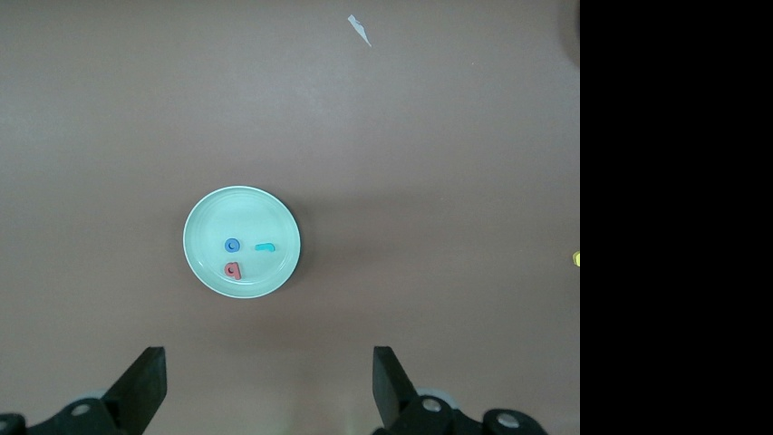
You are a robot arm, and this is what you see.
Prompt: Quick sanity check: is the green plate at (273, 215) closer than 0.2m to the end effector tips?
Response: no

